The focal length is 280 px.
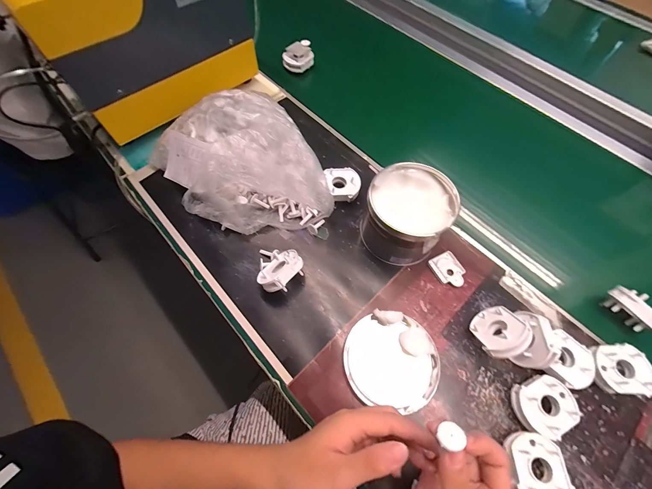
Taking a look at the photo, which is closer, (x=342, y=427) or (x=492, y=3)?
(x=342, y=427)

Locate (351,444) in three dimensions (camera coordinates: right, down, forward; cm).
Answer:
(2.3, 18.1, 25.6)

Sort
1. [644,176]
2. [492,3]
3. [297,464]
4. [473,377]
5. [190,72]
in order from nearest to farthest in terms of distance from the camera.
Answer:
[297,464] → [473,377] → [190,72] → [644,176] → [492,3]

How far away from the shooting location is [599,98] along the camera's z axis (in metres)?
0.710

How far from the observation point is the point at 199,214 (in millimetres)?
438

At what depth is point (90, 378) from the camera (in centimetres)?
164.9

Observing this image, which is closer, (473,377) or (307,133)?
(473,377)

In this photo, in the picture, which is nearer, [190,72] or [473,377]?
[473,377]

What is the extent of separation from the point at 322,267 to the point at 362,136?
500 mm

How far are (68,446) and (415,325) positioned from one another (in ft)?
1.414

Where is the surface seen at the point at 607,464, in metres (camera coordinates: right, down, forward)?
(0.348, 0.271, 0.350)

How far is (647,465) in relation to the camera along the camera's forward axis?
1.149ft

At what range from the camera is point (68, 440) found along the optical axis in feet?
1.013

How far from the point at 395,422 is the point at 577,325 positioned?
35.6cm

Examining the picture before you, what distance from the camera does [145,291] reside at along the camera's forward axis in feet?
5.154

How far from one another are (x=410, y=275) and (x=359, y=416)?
0.805ft

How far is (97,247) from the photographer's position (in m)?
1.272

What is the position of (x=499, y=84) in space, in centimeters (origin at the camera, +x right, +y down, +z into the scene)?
(46.0, -42.3, 75.0)

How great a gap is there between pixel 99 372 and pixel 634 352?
230.8cm

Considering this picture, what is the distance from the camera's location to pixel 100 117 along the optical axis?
1.608ft

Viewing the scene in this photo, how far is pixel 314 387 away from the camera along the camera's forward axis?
1.261ft

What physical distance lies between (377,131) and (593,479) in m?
0.794

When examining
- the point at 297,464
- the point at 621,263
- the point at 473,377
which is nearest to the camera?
the point at 297,464
